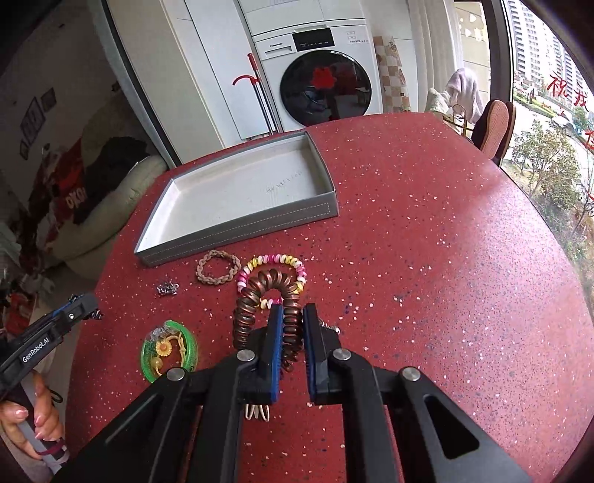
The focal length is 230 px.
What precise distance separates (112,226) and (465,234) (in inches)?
49.79

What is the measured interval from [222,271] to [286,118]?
1170 millimetres

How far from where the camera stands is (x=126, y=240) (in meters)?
0.39

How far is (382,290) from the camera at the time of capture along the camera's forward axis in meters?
0.20

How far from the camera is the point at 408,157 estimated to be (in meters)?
0.31

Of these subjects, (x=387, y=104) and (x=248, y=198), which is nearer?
(x=248, y=198)

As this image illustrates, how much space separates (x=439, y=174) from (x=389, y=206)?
11.6cm

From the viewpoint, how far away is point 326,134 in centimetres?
42.8

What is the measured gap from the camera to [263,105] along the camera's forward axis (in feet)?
2.99

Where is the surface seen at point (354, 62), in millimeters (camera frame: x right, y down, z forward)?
(329, -993, 843)

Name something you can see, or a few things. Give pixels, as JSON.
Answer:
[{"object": "coppery spiral hair tie", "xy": [266, 297]}]

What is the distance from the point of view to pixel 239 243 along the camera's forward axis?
282 mm

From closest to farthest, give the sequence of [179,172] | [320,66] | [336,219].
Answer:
[336,219] → [179,172] → [320,66]

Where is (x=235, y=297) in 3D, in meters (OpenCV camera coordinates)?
(-0.059, 0.045, 0.232)

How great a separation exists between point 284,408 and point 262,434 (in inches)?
1.20

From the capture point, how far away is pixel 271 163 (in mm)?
390

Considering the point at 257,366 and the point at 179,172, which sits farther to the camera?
the point at 179,172

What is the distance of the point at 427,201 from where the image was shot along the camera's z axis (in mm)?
245
